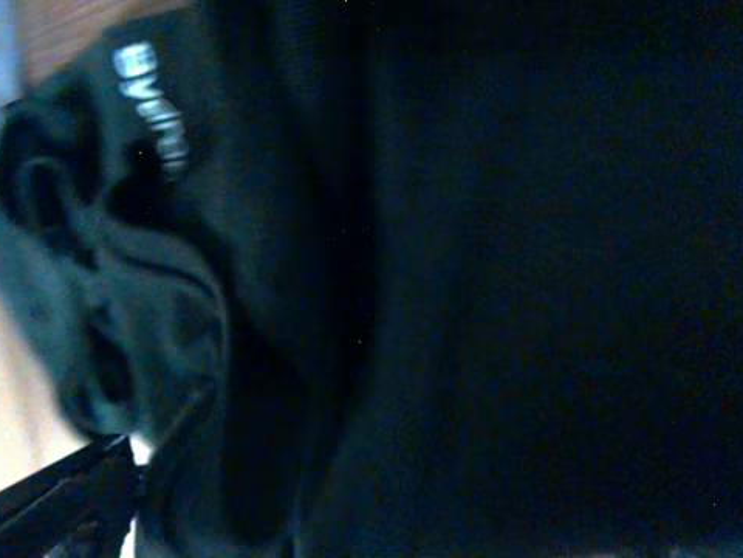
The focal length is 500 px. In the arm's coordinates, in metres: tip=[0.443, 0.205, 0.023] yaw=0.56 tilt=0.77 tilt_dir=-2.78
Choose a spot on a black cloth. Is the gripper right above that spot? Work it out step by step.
Black cloth: at (551, 183)
Going straight down, the gripper lands at: (469, 396)
Offset right in the picture ~ 0.008 m
Offset up in the picture ~ 0.049 m
Picture right, in the arm's axes = (cos(yaw), sin(yaw)) = (cos(0.56), sin(0.56)) = (0.847, 0.531)
Picture up, in the arm's axes = (-sin(yaw), cos(yaw)) = (-0.531, 0.847)
Move = offset right * picture right + offset up * picture up = 0.008 * (0.847, 0.531) + 0.049 * (-0.531, 0.847) = (-0.019, 0.046) m
Goal = tip + move = (0.443, 0.205) + (-0.019, 0.046) = (0.424, 0.251) m
Distance to move = sqrt((-0.019)**2 + 0.046**2) = 0.050 m
Lined up (within 0.02 m)? 0.050 >= 0.02, so no
